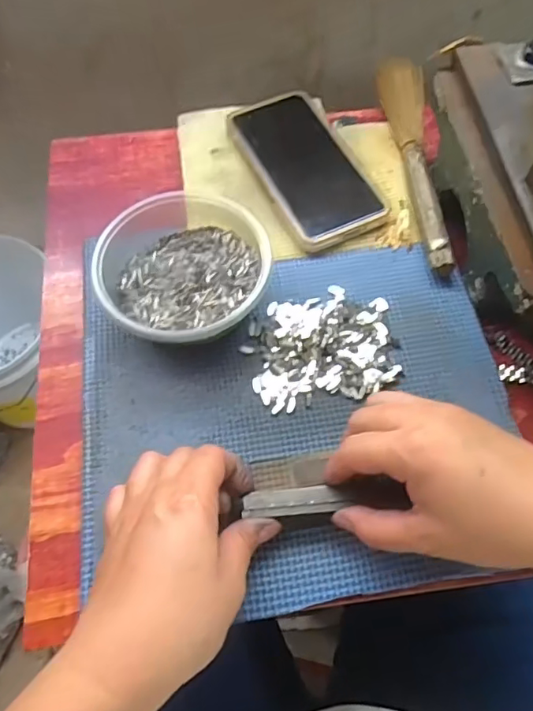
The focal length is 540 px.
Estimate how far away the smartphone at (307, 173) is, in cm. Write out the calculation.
Edge pixels: (264, 100), (351, 238)
Real size across the line of sight ~ 13.0 cm
Apparent size = sqrt((351 - 264)**2 + (238 - 100)**2) = 163 px
Distance = focal length * real size / apparent size = 540 * 13.0 / 163 = 43.1 cm
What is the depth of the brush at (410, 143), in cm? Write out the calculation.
Edge pixels: (396, 58), (433, 270)
Real size across the line of sight ~ 17.2 cm
Apparent size = sqrt((433 - 396)**2 + (270 - 58)**2) = 215 px
Distance = focal length * real size / apparent size = 540 * 17.2 / 215 = 43.2 cm
